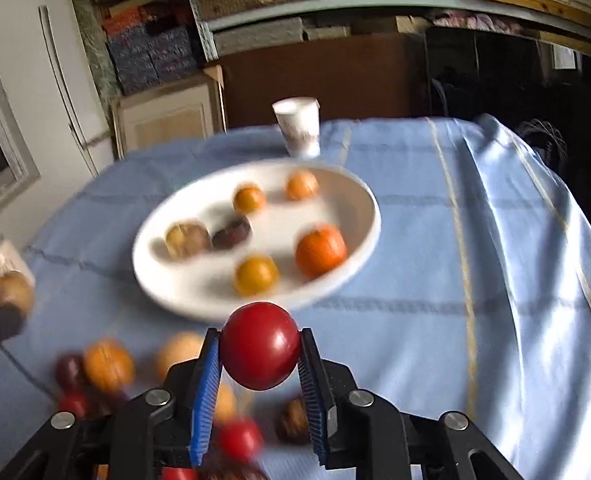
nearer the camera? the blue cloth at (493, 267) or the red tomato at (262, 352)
the red tomato
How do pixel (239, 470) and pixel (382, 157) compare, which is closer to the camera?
pixel (239, 470)
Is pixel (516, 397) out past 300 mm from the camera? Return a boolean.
false
